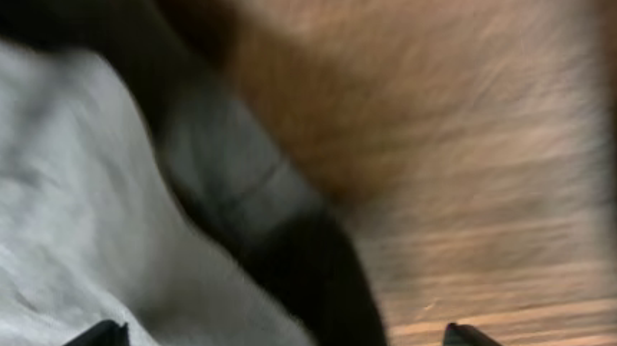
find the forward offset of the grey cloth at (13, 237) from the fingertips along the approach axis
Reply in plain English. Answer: The forward distance from the fingertips along the gripper's axis to the grey cloth at (13, 237) is 2.2 centimeters.
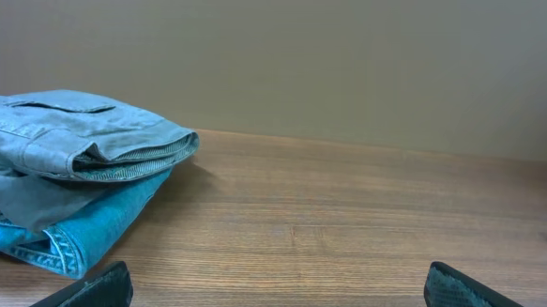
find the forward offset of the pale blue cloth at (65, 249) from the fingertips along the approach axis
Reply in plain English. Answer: The forward distance from the fingertips along the gripper's axis to the pale blue cloth at (65, 249) is 12.8 centimeters.
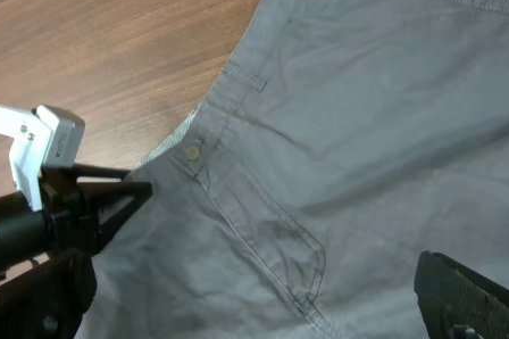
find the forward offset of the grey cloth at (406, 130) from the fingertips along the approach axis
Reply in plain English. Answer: The forward distance from the fingertips along the gripper's axis to the grey cloth at (406, 130) is 20.2 centimeters.
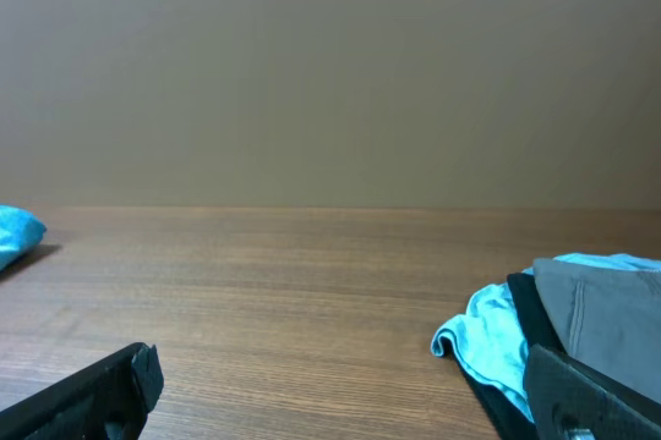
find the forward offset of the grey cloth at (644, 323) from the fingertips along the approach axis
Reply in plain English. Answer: The forward distance from the fingertips along the gripper's axis to the grey cloth at (644, 323) is 18.7 centimeters.
